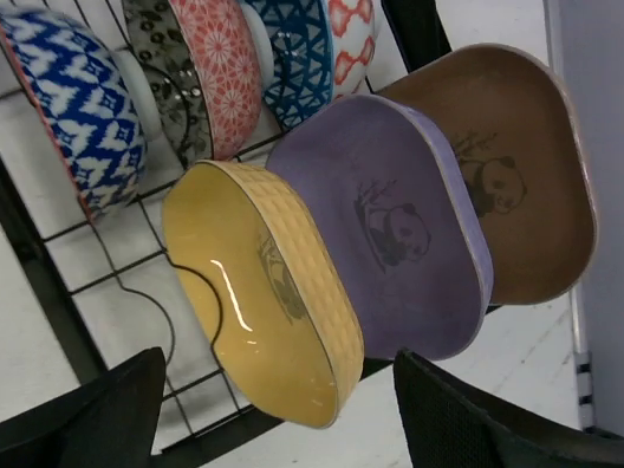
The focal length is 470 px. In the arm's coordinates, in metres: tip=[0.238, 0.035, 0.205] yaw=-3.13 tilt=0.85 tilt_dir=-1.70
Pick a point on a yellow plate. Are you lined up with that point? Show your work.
Yellow plate: at (260, 320)
Where the gripper would land if it went straight down: (243, 311)
Gap right in the picture ≈ 0.010 m
Gap up in the picture ≈ -0.005 m
Picture right, in the arm's axes = (cos(yaw), sin(yaw)) = (cos(-3.13), sin(-3.13)) = (-1.000, -0.012)
Picture up, in the arm's axes = (-sin(yaw), cos(yaw)) = (0.012, -1.000)
Move = gap right × picture right + gap up × picture up = 0.010 × (-1.000, -0.012) + (-0.005) × (0.012, -1.000) = (-0.010, 0.005) m
Goal = tip + move = (0.238, 0.035) + (-0.010, 0.005) = (0.228, 0.040) m
Distance to move = √((-0.010)² + 0.005²) = 0.011 m
Lined up (within 0.02 m)? 0.011 < 0.02, so yes
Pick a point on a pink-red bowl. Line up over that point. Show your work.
Pink-red bowl: at (225, 71)
Where the gripper would land if it went straight down: (243, 311)
Gap right in the picture ≈ -0.014 m
Gap up in the picture ≈ 0.118 m
Picture right, in the arm's axes = (cos(yaw), sin(yaw)) = (cos(-3.13), sin(-3.13)) = (-1.000, -0.012)
Picture up, in the arm's axes = (-sin(yaw), cos(yaw)) = (0.012, -1.000)
Move = gap right × picture right + gap up × picture up = -0.014 × (-1.000, -0.012) + 0.118 × (0.012, -1.000) = (0.015, -0.118) m
Goal = tip + move = (0.238, 0.035) + (0.015, -0.118) = (0.253, -0.083) m
Distance to move = √(0.015² + (-0.118)²) = 0.119 m
Lined up to begin with (within 0.02 m)? 0.119 ≥ 0.02, so no
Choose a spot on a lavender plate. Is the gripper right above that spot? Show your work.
Lavender plate: at (389, 226)
Where the gripper would land if it went straight down: (243, 311)
Gap right in the picture ≈ 0.084 m
Gap up in the picture ≈ 0.051 m
Picture right, in the arm's axes = (cos(yaw), sin(yaw)) = (cos(-3.13), sin(-3.13)) = (-1.000, -0.012)
Picture up, in the arm's axes = (-sin(yaw), cos(yaw)) = (0.012, -1.000)
Move = gap right × picture right + gap up × picture up = 0.084 × (-1.000, -0.012) + 0.051 × (0.012, -1.000) = (-0.083, -0.052) m
Goal = tip + move = (0.238, 0.035) + (-0.083, -0.052) = (0.155, -0.017) m
Distance to move = √((-0.083)² + (-0.052)²) = 0.098 m
Lined up (within 0.02 m)? 0.098 ≥ 0.02, so no
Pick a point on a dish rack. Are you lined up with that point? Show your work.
Dish rack: at (47, 272)
Where the gripper would land if it went straight down: (243, 311)
Gap right in the picture ≈ -0.116 m
Gap up in the picture ≈ 0.024 m
Picture right, in the arm's axes = (cos(yaw), sin(yaw)) = (cos(-3.13), sin(-3.13)) = (-1.000, -0.012)
Picture up, in the arm's axes = (-sin(yaw), cos(yaw)) = (0.012, -1.000)
Move = gap right × picture right + gap up × picture up = -0.116 × (-1.000, -0.012) + 0.024 × (0.012, -1.000) = (0.116, -0.023) m
Goal = tip + move = (0.238, 0.035) + (0.116, -0.023) = (0.354, 0.012) m
Distance to move = √(0.116² + (-0.023)²) = 0.118 m
Lined up (within 0.02 m)? 0.118 ≥ 0.02, so no
